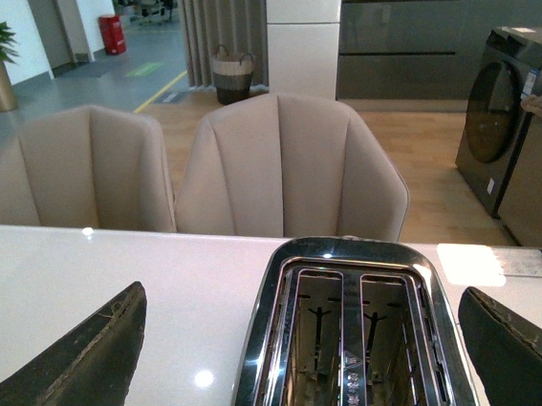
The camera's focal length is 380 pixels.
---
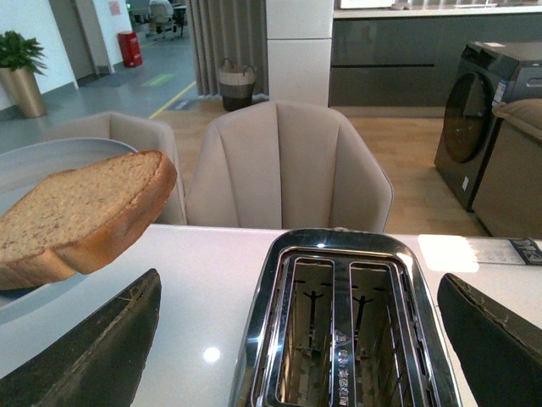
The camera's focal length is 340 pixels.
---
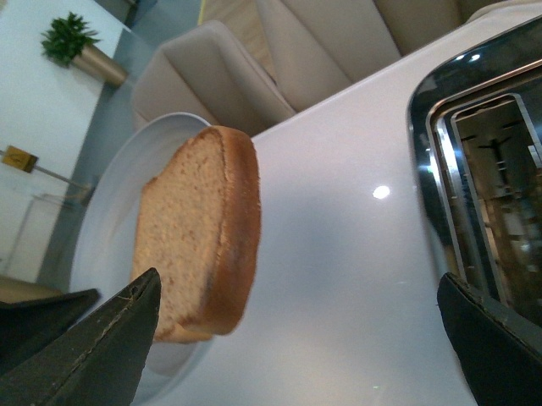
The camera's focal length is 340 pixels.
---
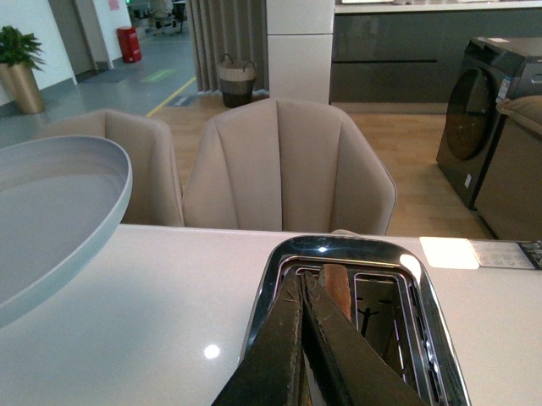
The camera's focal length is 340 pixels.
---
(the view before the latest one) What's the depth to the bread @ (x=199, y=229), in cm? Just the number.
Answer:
16.3
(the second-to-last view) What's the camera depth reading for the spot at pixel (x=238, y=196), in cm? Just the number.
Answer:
14.8
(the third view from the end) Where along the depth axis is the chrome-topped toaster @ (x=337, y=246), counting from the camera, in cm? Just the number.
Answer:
34.5
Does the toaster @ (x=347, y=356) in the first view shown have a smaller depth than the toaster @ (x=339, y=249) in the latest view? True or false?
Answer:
True
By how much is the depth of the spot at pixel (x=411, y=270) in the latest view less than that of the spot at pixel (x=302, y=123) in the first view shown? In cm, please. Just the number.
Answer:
55.3
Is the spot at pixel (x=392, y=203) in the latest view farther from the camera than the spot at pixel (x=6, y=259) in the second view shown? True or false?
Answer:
True
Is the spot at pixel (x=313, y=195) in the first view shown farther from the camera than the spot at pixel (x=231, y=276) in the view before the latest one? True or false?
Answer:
True
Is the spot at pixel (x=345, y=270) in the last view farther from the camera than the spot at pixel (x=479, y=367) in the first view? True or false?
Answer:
True
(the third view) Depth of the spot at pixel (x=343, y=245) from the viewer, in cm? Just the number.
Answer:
47.1
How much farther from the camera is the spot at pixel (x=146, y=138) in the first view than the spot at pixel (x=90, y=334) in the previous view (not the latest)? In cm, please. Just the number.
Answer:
72.3
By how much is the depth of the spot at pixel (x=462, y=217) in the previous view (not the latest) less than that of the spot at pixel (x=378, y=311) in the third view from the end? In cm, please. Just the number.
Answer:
14.6
